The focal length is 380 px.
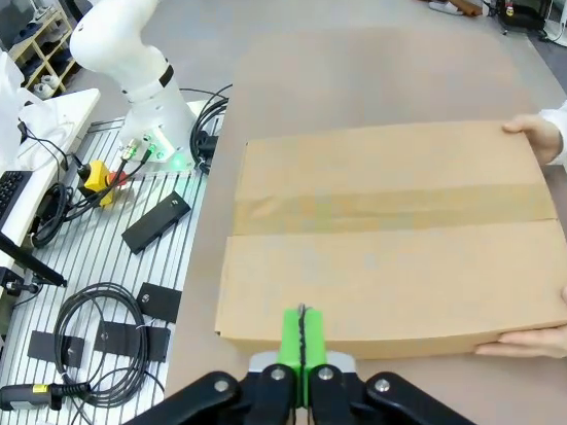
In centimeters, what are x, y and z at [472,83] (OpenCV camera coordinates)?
(32.1, -22.1, 55.6)

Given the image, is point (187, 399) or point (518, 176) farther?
point (518, 176)

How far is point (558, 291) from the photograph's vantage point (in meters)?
0.275

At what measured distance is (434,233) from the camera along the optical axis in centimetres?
33.4

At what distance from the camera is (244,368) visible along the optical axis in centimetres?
39.4

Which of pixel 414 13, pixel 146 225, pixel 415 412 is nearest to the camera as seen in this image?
pixel 415 412

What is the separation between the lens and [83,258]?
2.316 feet

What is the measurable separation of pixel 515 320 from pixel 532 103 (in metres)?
0.416

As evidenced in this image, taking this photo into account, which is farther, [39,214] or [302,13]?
[302,13]

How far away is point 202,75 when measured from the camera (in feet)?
6.909

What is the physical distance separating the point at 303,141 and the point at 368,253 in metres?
0.157

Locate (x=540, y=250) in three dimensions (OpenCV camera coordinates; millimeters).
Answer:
(247, 33, 299)

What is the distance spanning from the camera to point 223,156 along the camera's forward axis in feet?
1.913

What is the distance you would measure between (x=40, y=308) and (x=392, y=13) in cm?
242.9

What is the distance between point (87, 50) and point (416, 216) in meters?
0.532

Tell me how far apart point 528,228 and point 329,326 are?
8.55 inches

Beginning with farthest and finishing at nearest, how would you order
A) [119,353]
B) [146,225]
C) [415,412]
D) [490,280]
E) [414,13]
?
[414,13], [146,225], [119,353], [490,280], [415,412]

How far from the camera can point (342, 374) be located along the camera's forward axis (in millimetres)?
99

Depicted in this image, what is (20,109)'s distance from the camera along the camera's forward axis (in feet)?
2.514

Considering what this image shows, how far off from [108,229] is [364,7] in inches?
88.96

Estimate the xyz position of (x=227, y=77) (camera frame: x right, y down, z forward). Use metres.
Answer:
(-0.314, -0.775, 2.041)

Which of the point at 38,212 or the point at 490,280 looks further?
the point at 38,212

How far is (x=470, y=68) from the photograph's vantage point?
578 millimetres
